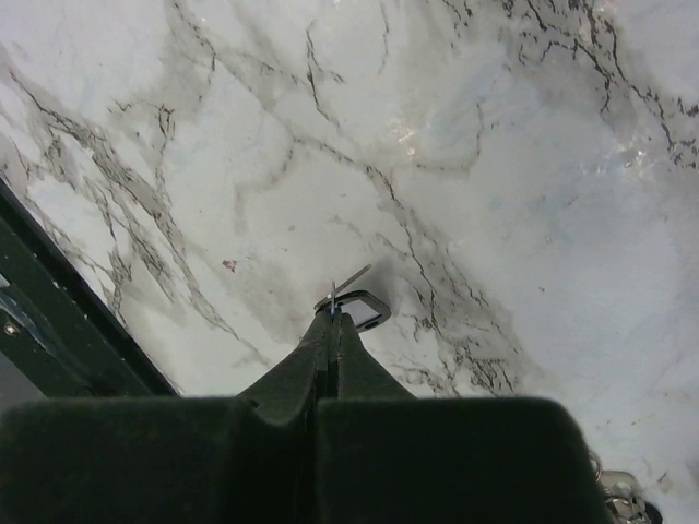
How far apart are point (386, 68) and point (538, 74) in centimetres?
4.6

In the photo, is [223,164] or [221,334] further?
[221,334]

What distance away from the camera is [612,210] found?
137 mm

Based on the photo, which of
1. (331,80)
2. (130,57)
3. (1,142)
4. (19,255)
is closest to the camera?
(331,80)

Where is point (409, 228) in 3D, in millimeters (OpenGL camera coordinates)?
(22, 14, -164)

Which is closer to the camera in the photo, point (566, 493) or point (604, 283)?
point (566, 493)

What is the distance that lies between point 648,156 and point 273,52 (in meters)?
0.123

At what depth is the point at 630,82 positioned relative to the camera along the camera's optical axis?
11.8 cm

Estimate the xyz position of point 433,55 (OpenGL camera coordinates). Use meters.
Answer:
(0.025, 0.064, -0.131)

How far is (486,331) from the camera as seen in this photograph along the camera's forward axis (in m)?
0.177

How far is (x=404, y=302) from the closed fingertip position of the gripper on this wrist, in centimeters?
4.5

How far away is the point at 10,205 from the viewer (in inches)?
9.51

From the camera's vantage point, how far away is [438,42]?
128mm

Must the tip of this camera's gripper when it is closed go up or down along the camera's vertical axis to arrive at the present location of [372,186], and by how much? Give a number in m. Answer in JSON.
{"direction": "up", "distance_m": 0.049}

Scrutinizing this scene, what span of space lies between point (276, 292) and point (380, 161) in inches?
3.35

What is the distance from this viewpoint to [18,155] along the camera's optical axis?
0.701 ft

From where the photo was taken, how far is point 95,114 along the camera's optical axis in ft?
0.605

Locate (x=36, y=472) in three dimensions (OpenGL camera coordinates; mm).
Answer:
(-23, -15, -31)

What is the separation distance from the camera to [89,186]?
209mm

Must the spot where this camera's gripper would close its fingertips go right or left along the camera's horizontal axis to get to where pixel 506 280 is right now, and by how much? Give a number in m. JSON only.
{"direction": "right", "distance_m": 0.064}

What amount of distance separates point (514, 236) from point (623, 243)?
0.034m

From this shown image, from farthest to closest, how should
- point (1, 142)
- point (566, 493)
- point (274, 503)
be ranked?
point (1, 142)
point (274, 503)
point (566, 493)

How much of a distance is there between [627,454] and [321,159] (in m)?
0.184

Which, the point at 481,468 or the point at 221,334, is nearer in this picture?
the point at 481,468

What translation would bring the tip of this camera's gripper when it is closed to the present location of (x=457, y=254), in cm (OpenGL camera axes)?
(4.6, 2.3, -1.4)

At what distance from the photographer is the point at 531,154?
13.6cm

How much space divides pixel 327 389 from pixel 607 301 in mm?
119
